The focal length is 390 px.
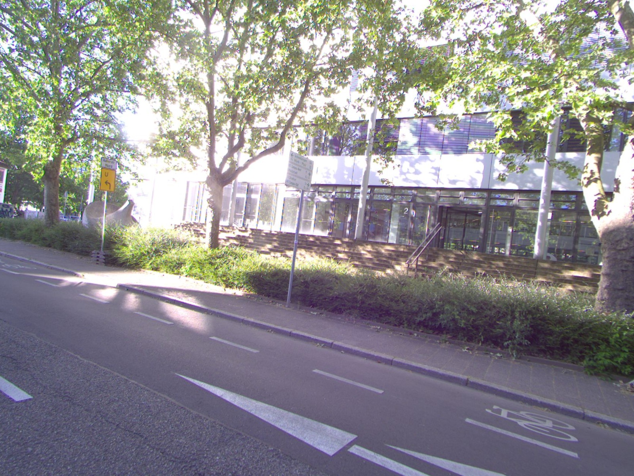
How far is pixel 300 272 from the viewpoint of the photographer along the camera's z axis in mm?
10323

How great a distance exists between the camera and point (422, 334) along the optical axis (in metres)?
7.96

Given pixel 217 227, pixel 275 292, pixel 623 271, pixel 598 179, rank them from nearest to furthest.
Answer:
pixel 623 271 → pixel 598 179 → pixel 275 292 → pixel 217 227

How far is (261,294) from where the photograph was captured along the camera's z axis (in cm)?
1027

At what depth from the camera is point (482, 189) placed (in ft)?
64.9

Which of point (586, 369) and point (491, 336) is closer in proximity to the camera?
point (586, 369)

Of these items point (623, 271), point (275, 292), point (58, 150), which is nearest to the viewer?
point (623, 271)

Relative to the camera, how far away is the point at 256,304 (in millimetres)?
9412

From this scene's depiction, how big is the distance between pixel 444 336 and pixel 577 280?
822 centimetres

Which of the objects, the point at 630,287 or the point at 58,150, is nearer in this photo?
the point at 630,287

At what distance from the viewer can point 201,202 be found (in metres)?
30.0

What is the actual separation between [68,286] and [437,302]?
27.5 ft

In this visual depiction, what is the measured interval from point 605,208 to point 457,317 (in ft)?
11.0

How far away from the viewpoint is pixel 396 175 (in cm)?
2212

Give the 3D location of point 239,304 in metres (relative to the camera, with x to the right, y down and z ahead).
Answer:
(-1.84, 1.51, 9.15)

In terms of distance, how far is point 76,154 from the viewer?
70.4ft

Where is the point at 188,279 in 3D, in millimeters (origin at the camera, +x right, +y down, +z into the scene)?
(-3833, 1171, 11476)

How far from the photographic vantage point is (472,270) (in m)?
14.7

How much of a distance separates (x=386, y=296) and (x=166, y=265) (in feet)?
23.1

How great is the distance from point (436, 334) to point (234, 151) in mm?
7821

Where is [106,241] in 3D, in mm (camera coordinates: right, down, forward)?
(-7470, 129, 13651)

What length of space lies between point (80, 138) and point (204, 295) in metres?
12.8

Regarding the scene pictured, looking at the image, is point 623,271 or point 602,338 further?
point 623,271
